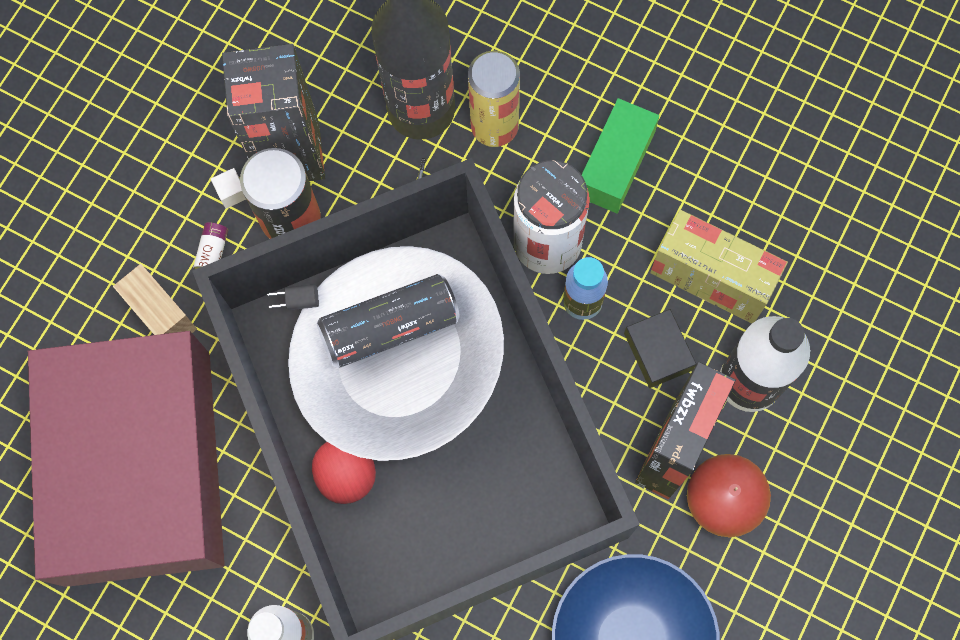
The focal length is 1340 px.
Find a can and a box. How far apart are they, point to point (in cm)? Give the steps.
Can: pixel (278, 191), depth ≈ 134.1 cm
Box: pixel (659, 348), depth ≈ 138.8 cm
Offset in the image plane ≈ 41.8 cm
Depth offset = 138.8 − 134.1 = 4.7 cm
Distance = √(offset in the image plane² + depth offset²) = √(41.8² + 4.7²) = 42.1 cm
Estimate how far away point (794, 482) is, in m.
1.38
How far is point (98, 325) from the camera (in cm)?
143.5
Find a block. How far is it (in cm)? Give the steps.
Pixel: (152, 303)
Edges: (127, 275), (175, 331)
Span in the image = √((175 − 127)² + (331 − 275)²) = 74 px
Real span ≈ 8.0 cm
Distance from the camera = focal length × real span / span in the image = 1340 × 8.0 / 74 = 144.9 cm
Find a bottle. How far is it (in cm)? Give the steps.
Pixel: (585, 289)
Edges: (565, 283), (604, 293)
Span in the image = √((604 − 565)² + (293 − 283)²) = 40 px
Real span ≈ 4.1 cm
Distance from the camera = focal length × real span / span in the image = 1340 × 4.1 / 40 = 137.3 cm
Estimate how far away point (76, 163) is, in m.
1.49
